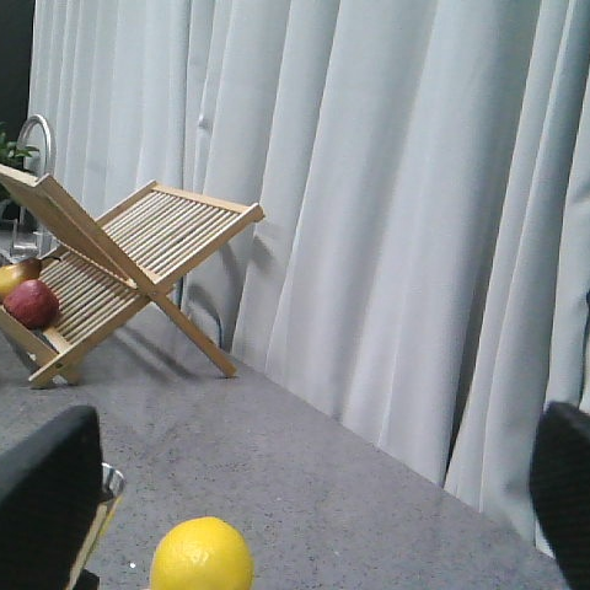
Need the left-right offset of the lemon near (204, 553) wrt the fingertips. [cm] 7.3 centimeters to the left
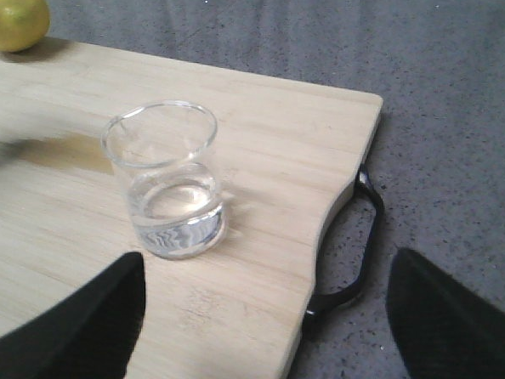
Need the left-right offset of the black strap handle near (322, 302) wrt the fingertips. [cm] 2.2 centimeters to the right
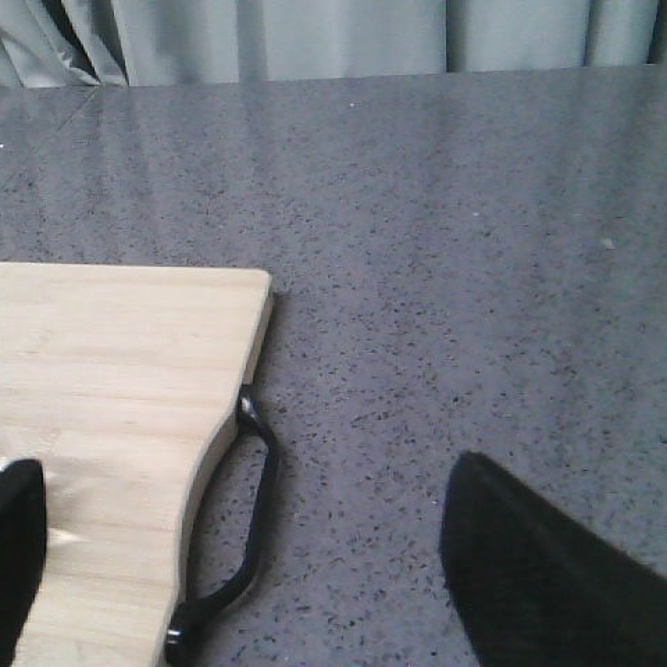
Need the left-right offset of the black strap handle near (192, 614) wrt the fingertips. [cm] 1.9 centimeters to the left
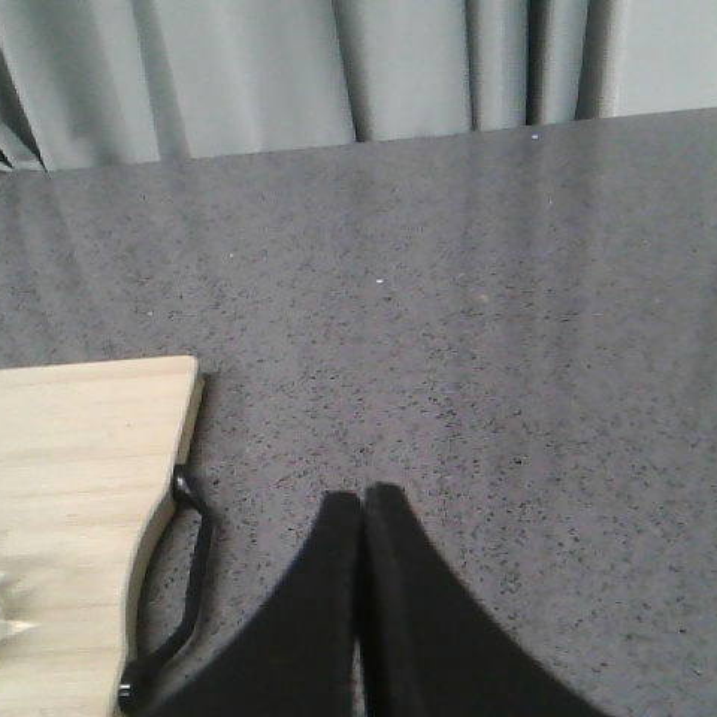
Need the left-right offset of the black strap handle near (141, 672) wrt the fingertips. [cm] 8.2 centimeters to the left
